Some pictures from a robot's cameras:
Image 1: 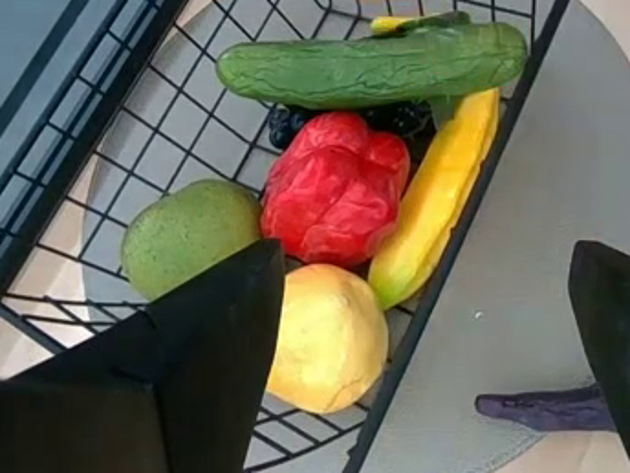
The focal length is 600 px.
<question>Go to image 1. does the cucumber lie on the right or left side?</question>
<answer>right</answer>
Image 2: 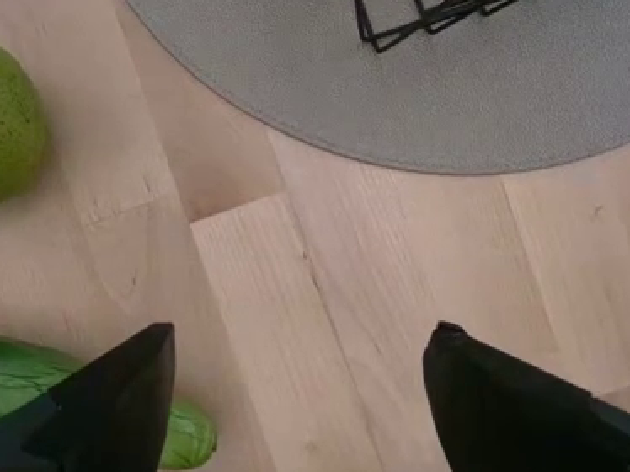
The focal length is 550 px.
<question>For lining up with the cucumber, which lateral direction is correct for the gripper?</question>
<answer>left</answer>
